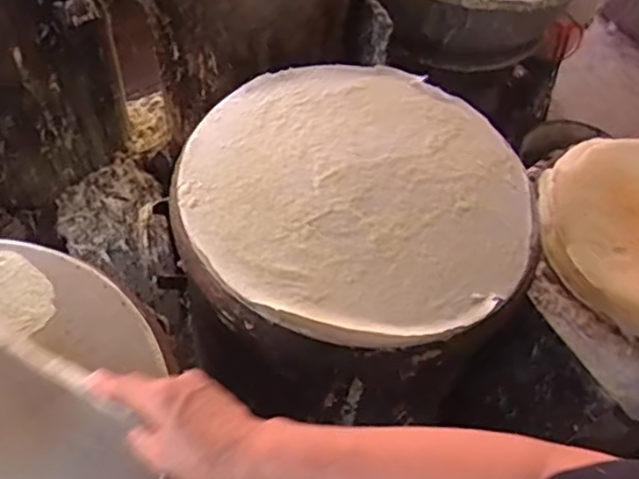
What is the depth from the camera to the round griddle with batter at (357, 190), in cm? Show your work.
Opposite edges: (176, 207), (533, 207)
Actual span across the line of sight ≈ 38.1 cm
Span in the image = 533 - 176 = 357 px
Focal length ≈ 630 px
Distance = focal length · actual span / span in the image = 630 · 38.1 / 357 = 67.2 cm
